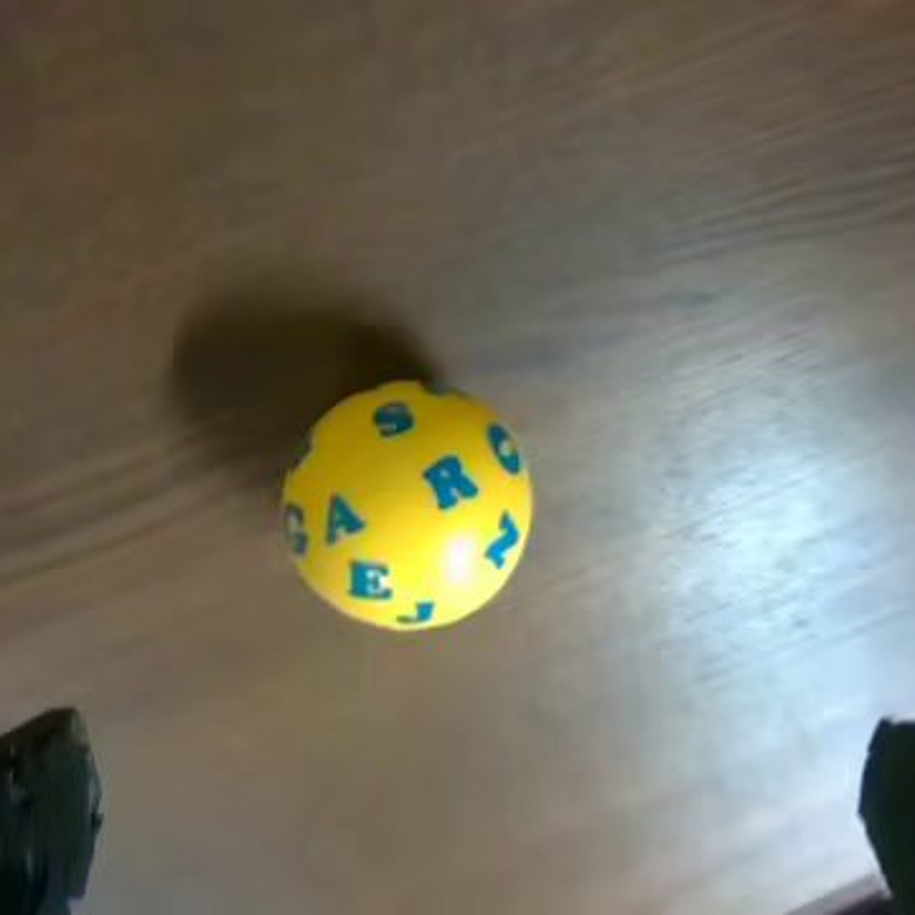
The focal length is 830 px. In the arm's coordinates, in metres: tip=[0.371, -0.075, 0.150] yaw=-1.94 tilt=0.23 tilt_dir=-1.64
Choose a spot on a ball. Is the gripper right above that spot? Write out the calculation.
Ball: pixel (405, 504)
Going straight down, the gripper lands at: (392, 443)
Offset right in the picture ~ 0.002 m
Offset up in the picture ~ -0.012 m
Picture right, in the arm's axes = (cos(yaw), sin(yaw)) = (cos(-1.94), sin(-1.94)) = (-0.361, -0.933)
Picture up, in the arm's axes = (-sin(yaw), cos(yaw)) = (0.933, -0.361)
Move = offset right * picture right + offset up * picture up = 0.002 * (-0.361, -0.933) + (-0.012) * (0.933, -0.361) = (-0.012, 0.002) m
Target = tip + move = (0.371, -0.075) + (-0.012, 0.002) = (0.359, -0.073) m
Length of the move = sqrt((-0.012)**2 + 0.002**2) = 0.012 m
Lined up (within 0.02 m)? 0.012 < 0.02, so yes
